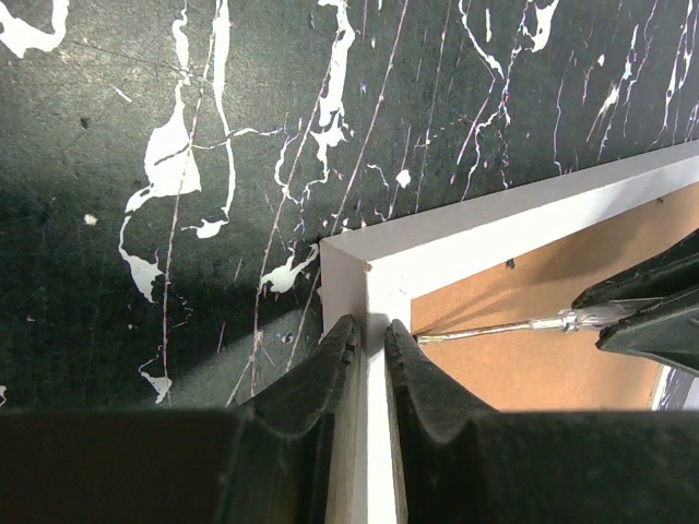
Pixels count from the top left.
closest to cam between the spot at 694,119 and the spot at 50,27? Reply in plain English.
In the depth comparison of the spot at 694,119 and the spot at 50,27, the closer one is the spot at 50,27.
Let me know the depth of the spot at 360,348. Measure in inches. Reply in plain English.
The spot at 360,348 sits 5.8 in from the camera.
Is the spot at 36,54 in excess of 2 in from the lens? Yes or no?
Yes.
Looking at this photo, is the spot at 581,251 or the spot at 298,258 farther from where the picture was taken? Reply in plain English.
Between the spot at 298,258 and the spot at 581,251, the one that lies farther from the camera is the spot at 581,251.
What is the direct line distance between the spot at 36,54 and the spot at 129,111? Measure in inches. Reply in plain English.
The distance from the spot at 36,54 to the spot at 129,111 is 0.8 in.
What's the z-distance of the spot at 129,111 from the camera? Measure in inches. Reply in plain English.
The scene depth at the spot at 129,111 is 4.3 in.
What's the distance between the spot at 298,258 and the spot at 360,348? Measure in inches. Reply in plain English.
A string stretched from the spot at 298,258 to the spot at 360,348 would measure 1.4 in.
